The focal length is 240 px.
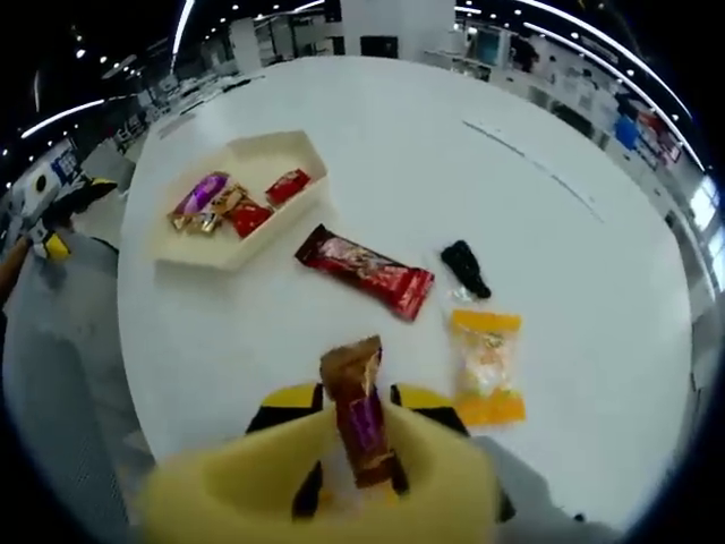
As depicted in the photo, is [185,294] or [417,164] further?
[417,164]

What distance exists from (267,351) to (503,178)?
0.31 meters

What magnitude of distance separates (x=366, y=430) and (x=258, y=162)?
0.988ft

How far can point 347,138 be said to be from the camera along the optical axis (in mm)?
284

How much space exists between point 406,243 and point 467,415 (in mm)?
134

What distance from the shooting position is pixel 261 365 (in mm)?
143

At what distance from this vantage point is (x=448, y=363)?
13.7 cm

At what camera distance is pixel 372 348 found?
12.6 cm

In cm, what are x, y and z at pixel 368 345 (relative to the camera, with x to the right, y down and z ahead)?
(0.6, 3.7, 12.8)

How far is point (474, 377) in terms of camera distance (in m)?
0.12

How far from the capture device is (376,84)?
17.99 inches

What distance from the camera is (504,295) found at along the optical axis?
15.8cm

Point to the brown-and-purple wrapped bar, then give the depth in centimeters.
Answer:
[360,425], 10.2 centimeters

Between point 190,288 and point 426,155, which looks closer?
point 190,288

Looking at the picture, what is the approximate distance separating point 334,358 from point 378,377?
32 millimetres

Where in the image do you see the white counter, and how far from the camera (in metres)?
(453,170), 0.238 metres

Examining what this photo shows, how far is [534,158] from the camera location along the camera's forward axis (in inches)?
10.51

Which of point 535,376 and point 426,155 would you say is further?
point 426,155

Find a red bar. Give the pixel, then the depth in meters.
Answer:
(365, 270), 0.161 meters

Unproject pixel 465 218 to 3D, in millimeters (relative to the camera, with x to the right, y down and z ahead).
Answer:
(99, -56, 198)
